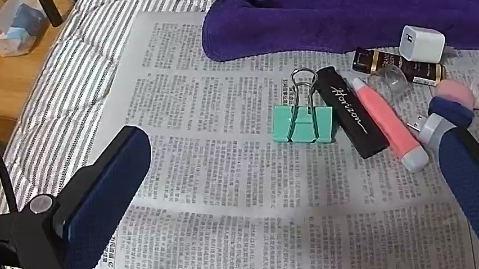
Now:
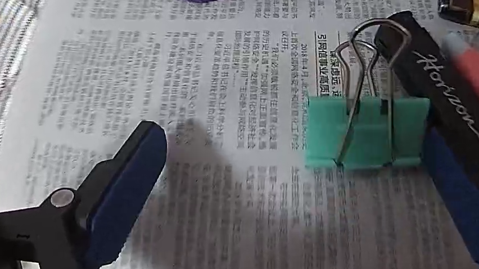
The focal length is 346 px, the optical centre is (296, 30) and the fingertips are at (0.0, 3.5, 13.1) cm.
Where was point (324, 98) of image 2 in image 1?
[282, 109]
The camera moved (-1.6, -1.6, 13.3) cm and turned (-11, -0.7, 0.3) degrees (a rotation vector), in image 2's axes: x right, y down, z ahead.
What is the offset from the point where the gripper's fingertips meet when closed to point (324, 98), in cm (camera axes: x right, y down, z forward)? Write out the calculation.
Match in image 1: (282, 109)
Lens distortion: small
Corrected for the turn = (282, 109) rotated by (11, 0.7, -0.3) degrees = (287, 41)
Parallax in y = 41 - 98 = -57 px
Pixels from centre = 41 - 30 = 11 px
Depth = (focal length × move down - pixels from centre × move ahead) / parallax = (346 × (-1.6) - 11 × 13.3) / (-57) = (-553.6 - 146.3) / (-57) = -699.9 / (-57) = 12.3 cm
Right of the camera = (x - centre x) × depth / focal length = (324 - 296) × 12.3 / 346 = 1.0 cm
Down from the camera = (y - centre y) × depth / focal length = (98 - 30) × 12.3 / 346 = 2.4 cm
From the fingertips = (right, down, depth) - fingertips = (1.0, 2.4, 12.3) - (0.0, 3.5, 13.1) = (1.0, -1.1, -0.8) cm
Between the fingers? maybe
